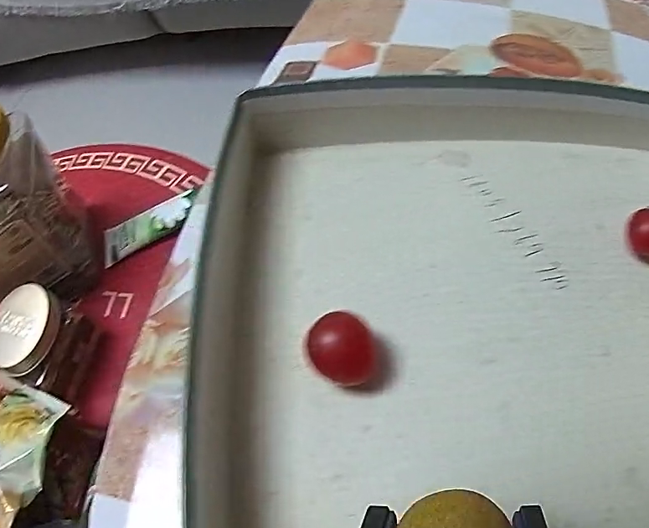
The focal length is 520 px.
Q1. How far is the point at (641, 317) from the point at (219, 132)? (in centimeters) Digits only.
A1. 102.8

Q2. How far is the point at (358, 338) from where the picture was taken? (in centimeters) Digits only.
A2. 15.8

Q3. camera to the point at (114, 336) distance pls
(in centimeters) Digits only.
A3. 43.0

Q4. Which would the camera see as farther away: the point at (106, 229) or the point at (87, 112)?
A4. point at (87, 112)

Q5. how far away is the point at (219, 132) from the camera in this shot
(in centimeters) Digits only.
A5. 108.4

Q6. Camera-to-point at (641, 317) range? (in centimeters) Digits only.
A6. 16.6

